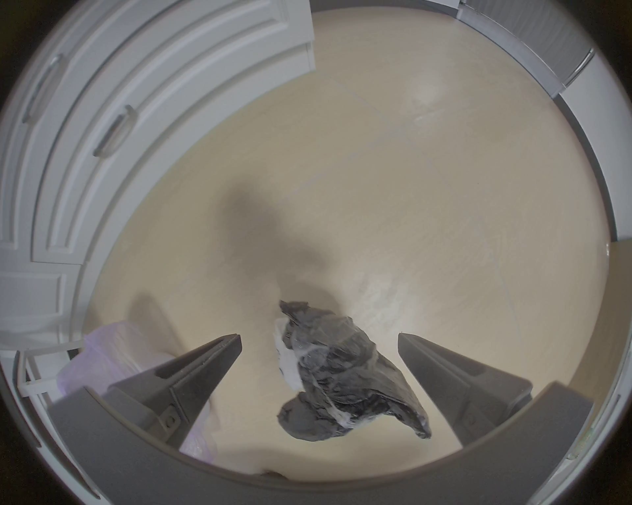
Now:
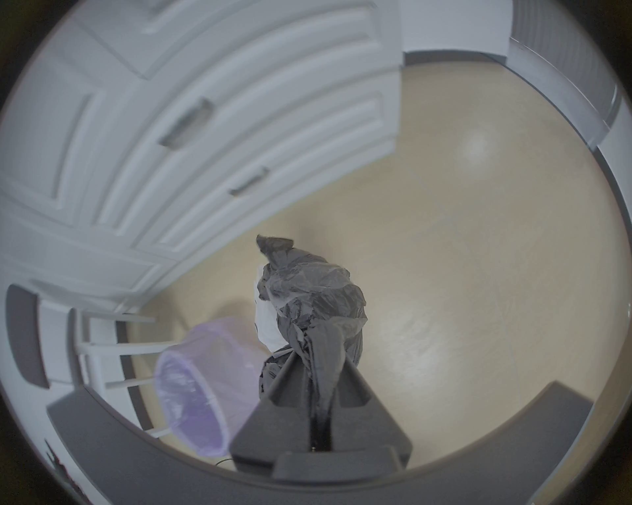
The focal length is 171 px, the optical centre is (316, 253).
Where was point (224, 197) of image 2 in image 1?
[91, 163]
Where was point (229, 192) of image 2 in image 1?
[93, 154]
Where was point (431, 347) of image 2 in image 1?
[404, 319]
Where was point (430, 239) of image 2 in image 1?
[376, 158]
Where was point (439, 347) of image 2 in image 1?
[416, 316]
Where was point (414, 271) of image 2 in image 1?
[358, 207]
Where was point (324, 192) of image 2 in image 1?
[222, 128]
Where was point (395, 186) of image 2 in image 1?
[317, 102]
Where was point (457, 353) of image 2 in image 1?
[444, 320]
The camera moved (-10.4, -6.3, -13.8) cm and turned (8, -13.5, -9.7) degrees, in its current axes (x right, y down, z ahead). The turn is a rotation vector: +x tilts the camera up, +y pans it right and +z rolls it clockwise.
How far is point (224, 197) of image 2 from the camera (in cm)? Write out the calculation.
In image 1: (91, 163)
Lens distortion: too large to triangulate
Estimated depth: about 37.6 cm
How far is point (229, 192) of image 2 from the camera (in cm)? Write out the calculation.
In image 1: (93, 154)
Lens distortion: too large to triangulate
Estimated depth: about 36.9 cm
